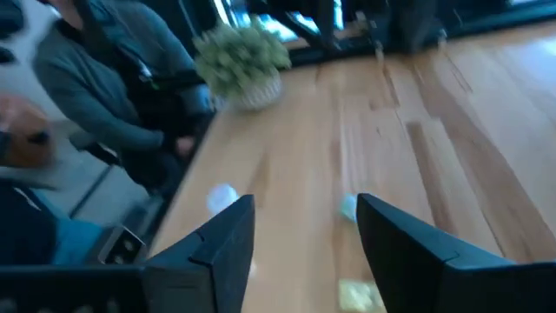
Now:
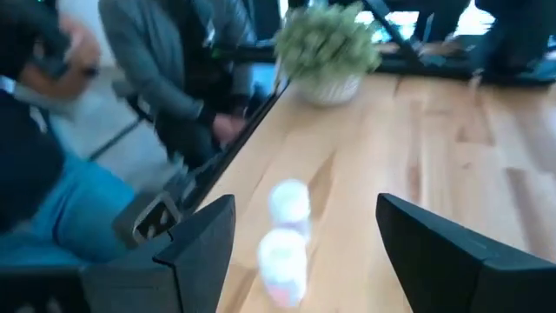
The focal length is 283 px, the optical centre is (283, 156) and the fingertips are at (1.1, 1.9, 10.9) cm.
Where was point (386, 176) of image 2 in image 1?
[312, 157]
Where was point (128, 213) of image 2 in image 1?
[94, 250]
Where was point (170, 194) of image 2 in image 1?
[124, 225]
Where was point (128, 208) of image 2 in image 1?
[94, 246]
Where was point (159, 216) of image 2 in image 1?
[122, 245]
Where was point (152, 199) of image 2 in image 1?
[110, 233]
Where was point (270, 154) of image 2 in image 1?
[217, 164]
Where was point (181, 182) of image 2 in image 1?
[141, 210]
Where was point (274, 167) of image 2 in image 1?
[221, 175]
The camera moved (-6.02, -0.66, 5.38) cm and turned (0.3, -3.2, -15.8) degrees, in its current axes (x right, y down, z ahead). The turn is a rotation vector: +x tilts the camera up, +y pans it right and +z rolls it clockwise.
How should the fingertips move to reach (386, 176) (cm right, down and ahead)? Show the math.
Match in image 1: (312, 157)
Lens distortion: small
Without the rotation = (312, 157) rotated by (-0.3, 3.2, 15.8) degrees = (326, 169)
Disparity in x = 326 - 386 = -60 px
Pixels from centre = 326 - 283 = 43 px
Depth = (focal length * move right - pixels from centre * move ahead) / disparity = (283 * (-6.02) - 43 * 5.38) / (-60) = (-1703.66 - 231.34) / (-60) = -1935 / (-60) = 32.2 cm
Right of the camera = (x - centre x) * depth / focal length = (386 - 283) * 32.2 / 283 = 11.7 cm
Down from the camera = (y - centre y) * depth / focal length = (176 - 156) * 32.2 / 283 = 2.3 cm
From the fingertips = (right, down, depth) - fingertips = (11.7, 2.3, 32.2) - (1.1, 1.9, 10.9) = (10.6, 0.4, 21.3) cm
Would the fingertips close on that exact spot? no
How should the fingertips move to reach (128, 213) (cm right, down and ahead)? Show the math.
Match in image 1: (94, 250)
Lens distortion: small
Without the rotation = (94, 250) rotated by (-0.3, 3.2, 15.8) degrees = (98, 197)
Disparity in x = 98 - 128 = -30 px
Pixels from centre = 98 - 283 = -185 px
Depth = (focal length * move right - pixels from centre * move ahead) / disparity = (283 * (-6.02) - (-185) * 5.38) / (-30) = (-1703.66 - (-995.3)) / (-30) = -708.36 / (-30) = 23.6 cm
Right of the camera ≈ -13.2 cm
Down from the camera ≈ 4.8 cm
From the fingertips = (right, down, depth) - fingertips = (-13.2, 4.8, 23.6) - (1.1, 1.9, 10.9) = (-14.3, 2.9, 12.7) cm
Would the fingertips close on that exact spot? no
